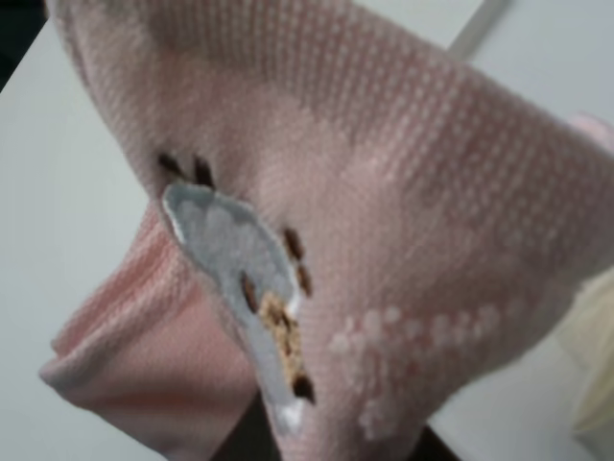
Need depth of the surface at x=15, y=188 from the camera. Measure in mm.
497 mm
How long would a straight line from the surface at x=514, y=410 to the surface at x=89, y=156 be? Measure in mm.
355 mm
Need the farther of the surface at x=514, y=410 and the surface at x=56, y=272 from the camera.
the surface at x=56, y=272
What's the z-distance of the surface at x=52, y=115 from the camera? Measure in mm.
491 mm
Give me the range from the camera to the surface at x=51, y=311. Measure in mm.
453 mm
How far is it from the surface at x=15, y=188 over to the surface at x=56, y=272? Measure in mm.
93 mm
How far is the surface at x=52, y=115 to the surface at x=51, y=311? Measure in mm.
163 mm
